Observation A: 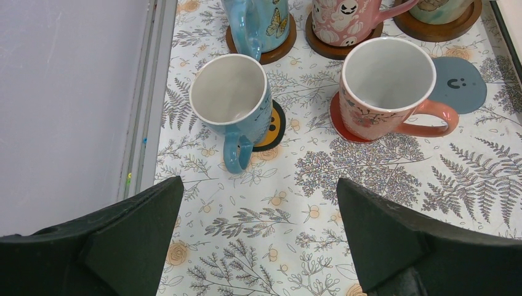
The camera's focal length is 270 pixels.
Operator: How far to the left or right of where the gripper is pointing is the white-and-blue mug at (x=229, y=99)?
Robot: Approximately 4.0 centimeters to the left.
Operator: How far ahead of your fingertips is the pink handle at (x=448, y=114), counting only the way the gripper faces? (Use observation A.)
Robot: Something like 9.9 centimeters.
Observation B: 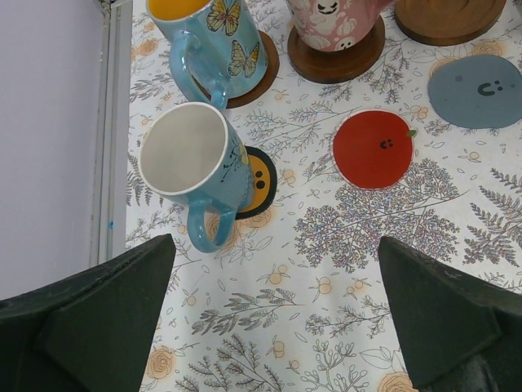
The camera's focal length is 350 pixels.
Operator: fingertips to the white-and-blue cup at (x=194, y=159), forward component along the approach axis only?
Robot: 15.9 centimeters or so.
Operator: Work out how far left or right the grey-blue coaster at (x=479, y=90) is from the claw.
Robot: 19.5 centimeters to the right, approximately.
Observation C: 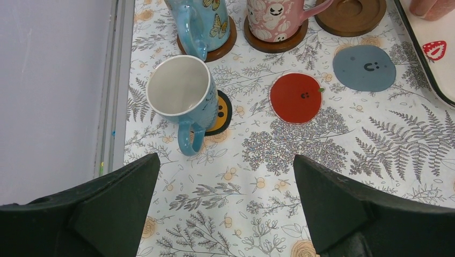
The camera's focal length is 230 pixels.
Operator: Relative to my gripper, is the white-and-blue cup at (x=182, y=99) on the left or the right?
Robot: The white-and-blue cup at (x=182, y=99)? left.
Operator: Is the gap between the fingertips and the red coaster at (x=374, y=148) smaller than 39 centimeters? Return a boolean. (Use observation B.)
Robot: true
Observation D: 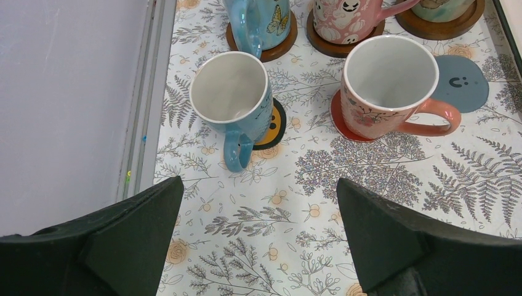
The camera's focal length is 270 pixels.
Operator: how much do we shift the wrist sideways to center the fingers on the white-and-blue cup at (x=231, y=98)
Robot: For the white-and-blue cup at (x=231, y=98): 3.8 centimeters to the left.
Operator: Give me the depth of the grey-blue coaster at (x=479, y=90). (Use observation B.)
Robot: The depth is 33.6 centimeters.
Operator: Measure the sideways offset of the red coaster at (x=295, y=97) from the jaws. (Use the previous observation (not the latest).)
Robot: Roughly 10.6 centimeters to the right for the red coaster at (x=295, y=97).
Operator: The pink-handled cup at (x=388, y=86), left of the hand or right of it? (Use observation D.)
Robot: For the pink-handled cup at (x=388, y=86), it's right.
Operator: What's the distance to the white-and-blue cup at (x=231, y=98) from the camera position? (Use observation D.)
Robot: 34.1 centimeters, roughly.
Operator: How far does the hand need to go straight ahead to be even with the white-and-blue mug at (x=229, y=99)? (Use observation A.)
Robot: 18.7 centimeters.
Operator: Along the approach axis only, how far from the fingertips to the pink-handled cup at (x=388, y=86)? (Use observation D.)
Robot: Close to 17.0 centimeters.
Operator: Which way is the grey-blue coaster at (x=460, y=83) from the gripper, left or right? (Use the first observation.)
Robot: Right for the grey-blue coaster at (x=460, y=83).
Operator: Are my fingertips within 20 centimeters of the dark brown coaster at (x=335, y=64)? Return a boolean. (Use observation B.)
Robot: false
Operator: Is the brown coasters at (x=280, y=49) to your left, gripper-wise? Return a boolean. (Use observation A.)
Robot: false
